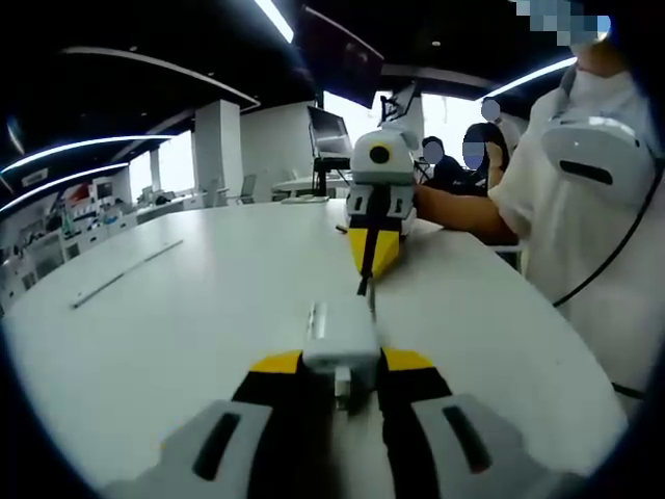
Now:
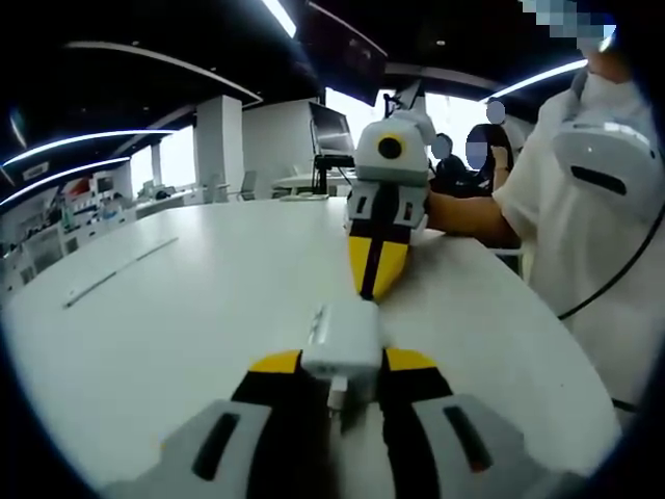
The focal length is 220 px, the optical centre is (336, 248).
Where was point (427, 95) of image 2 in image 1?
[424, 95]
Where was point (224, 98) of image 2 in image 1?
[222, 102]
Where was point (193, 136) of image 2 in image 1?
[192, 141]
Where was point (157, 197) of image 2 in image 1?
[157, 202]
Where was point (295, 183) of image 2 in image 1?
[295, 186]
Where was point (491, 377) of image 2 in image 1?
[486, 360]
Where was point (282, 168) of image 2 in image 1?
[281, 172]
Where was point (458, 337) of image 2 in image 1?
[453, 323]
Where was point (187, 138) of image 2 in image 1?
[185, 143]
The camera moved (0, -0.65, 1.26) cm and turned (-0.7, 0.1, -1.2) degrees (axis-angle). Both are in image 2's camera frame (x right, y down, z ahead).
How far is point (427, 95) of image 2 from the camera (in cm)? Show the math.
In image 1: (424, 95)
Lens distortion: too large to triangulate
Depth ≈ 350.7 cm
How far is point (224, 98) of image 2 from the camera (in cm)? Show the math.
In image 1: (222, 102)
Lens distortion: too large to triangulate
Depth ≈ 305.2 cm
